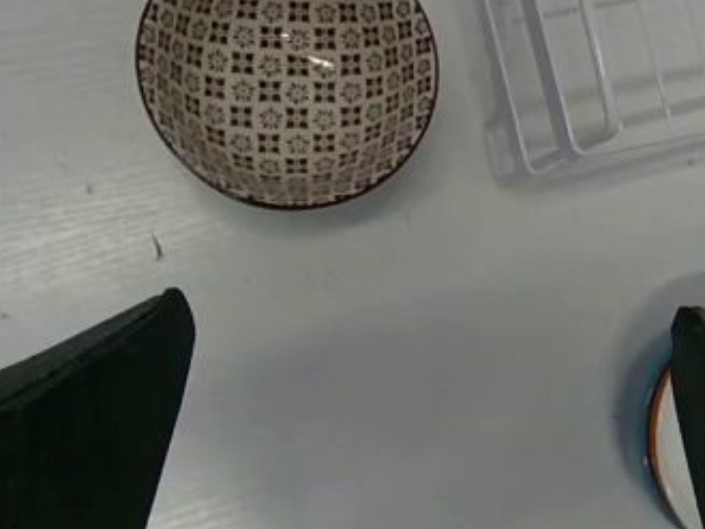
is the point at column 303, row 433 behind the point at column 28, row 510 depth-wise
Yes

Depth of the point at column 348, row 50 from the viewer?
About 14.9 inches

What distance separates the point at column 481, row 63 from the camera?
About 16.6 inches

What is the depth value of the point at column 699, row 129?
About 17.3 inches

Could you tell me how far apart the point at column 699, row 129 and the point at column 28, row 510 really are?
About 16.5 inches

